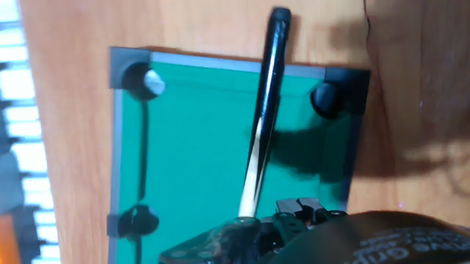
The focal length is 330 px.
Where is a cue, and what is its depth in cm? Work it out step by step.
Pixel: (272, 73)
Edges: (255, 111), (276, 114)
Size in the image = sqrt((276 - 255)^2 + (114 - 111)^2) = 21 px
Physical size: about 1.9 cm
Distance from the camera = focal length * physical size / size in the image = 330 * 1.9 / 21 = 29.9 cm
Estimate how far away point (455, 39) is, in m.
0.349
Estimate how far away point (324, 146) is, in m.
0.319
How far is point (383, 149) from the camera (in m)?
0.374
